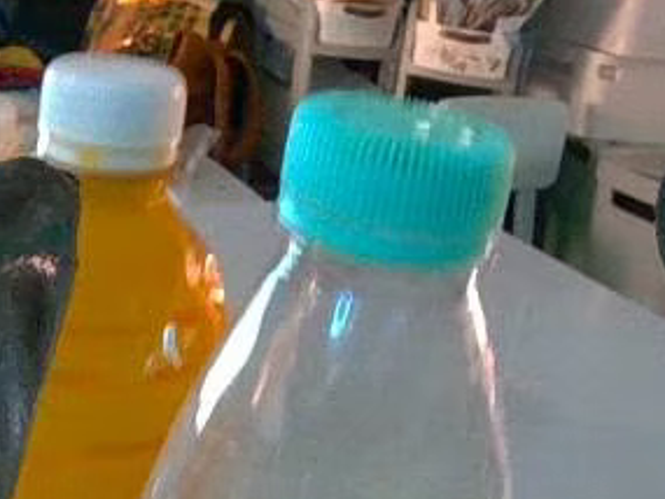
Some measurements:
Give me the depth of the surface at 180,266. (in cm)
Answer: I'd estimate 19.3cm.
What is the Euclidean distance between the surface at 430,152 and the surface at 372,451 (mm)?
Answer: Around 38mm, point to point.
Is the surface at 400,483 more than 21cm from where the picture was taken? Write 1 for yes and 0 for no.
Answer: 0
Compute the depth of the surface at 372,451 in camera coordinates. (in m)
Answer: 0.122m from the camera.
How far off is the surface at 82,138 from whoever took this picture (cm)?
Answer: That's 18.0cm.
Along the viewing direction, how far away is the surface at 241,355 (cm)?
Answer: Somewhere near 12.9cm.
